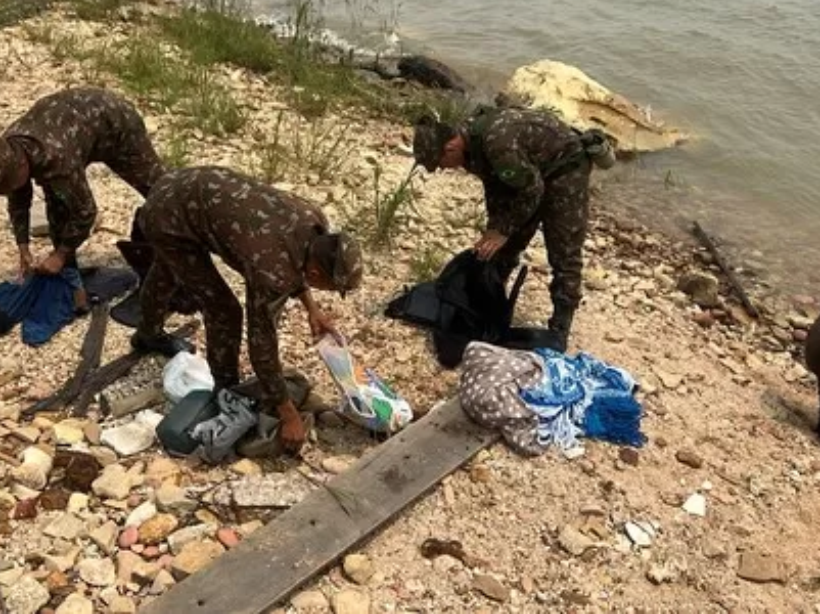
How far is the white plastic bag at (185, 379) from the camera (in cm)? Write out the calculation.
Endpoints: (162, 386), (211, 370)
Real size ≈ 27.5 cm
Size in pixels = √((211 - 162)² + (386 - 370)²) = 52 px
Focal length ≈ 910 px
Depth = focal length × real size / size in pixels = 910 × 27.5 / 52 = 481.2 cm
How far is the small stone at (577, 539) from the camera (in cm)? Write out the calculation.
Endpoints: (561, 527), (592, 548)
Real size ≈ 17.9 cm
Size in pixels = √((592 - 561)² + (548 - 527)²) = 37 px
Depth = focal length × real size / size in pixels = 910 × 17.9 / 37 = 440.2 cm
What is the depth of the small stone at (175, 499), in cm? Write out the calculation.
Endpoints: (154, 495), (197, 502)
Real size ≈ 20.4 cm
Size in pixels = √((197 - 154)² + (502 - 495)²) = 44 px
Depth = focal length × real size / size in pixels = 910 × 20.4 / 44 = 421.9 cm
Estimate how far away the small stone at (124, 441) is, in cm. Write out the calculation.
Endpoints: (102, 444), (152, 430)
Real size ≈ 26.7 cm
Size in pixels = √((152 - 102)² + (444 - 430)²) = 52 px
Depth = focal length × real size / size in pixels = 910 × 26.7 / 52 = 467.2 cm
